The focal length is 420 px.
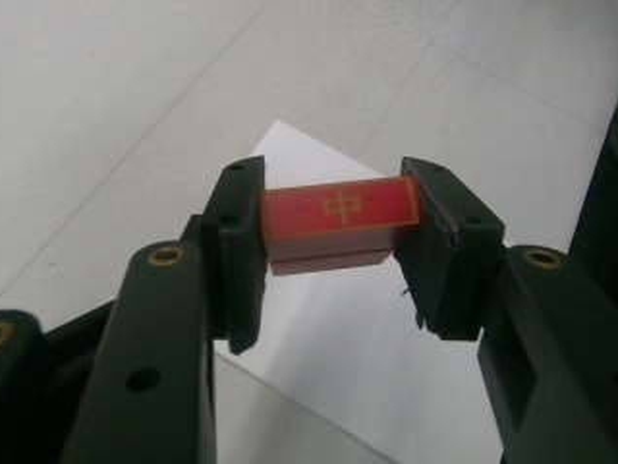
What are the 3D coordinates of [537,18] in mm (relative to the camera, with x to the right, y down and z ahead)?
(142, -132, 259)

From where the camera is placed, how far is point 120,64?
0.699ft

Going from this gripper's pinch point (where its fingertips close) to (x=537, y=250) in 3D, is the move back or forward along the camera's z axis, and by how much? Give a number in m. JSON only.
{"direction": "back", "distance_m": 0.029}

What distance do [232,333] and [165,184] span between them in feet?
0.403

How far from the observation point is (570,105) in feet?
0.770

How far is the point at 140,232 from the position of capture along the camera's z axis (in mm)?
180

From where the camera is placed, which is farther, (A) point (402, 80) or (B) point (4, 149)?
(A) point (402, 80)

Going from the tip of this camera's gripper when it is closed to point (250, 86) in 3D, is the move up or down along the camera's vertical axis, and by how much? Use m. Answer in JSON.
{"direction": "up", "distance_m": 0.071}

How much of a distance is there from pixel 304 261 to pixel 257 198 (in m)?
0.023

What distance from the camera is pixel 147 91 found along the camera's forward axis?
0.208 m

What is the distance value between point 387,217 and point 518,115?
0.577 feet

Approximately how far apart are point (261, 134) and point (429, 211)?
0.132 metres

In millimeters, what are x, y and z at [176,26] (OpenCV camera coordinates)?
(-72, -113, 227)

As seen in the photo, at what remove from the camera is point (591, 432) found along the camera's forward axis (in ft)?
0.160

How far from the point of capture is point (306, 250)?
100 mm

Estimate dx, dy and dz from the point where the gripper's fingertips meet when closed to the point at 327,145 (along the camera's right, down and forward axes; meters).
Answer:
(0.006, -0.038, 0.099)

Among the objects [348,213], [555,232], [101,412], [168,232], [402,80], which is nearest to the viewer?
[101,412]

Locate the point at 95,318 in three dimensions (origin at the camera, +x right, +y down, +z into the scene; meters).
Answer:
(-0.038, 0.015, 0.074)

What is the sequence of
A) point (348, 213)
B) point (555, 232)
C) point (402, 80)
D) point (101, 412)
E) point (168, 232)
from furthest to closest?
point (402, 80)
point (555, 232)
point (168, 232)
point (348, 213)
point (101, 412)

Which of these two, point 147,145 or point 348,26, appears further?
point 348,26

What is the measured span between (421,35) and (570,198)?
12.2 centimetres

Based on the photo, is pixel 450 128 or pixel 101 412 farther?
pixel 450 128

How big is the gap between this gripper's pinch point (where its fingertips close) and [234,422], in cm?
9.5

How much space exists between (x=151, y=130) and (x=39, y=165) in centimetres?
5.2

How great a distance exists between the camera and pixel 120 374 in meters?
0.052

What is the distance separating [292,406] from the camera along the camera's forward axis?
159 millimetres

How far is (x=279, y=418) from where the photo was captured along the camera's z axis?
6.20 inches
